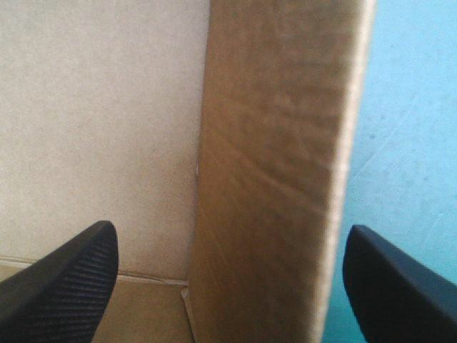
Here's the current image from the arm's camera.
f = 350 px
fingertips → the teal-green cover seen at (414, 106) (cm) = 10.3
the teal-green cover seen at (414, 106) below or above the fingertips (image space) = above
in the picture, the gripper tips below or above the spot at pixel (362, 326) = above
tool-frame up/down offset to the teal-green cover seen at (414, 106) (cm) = 3.8 up
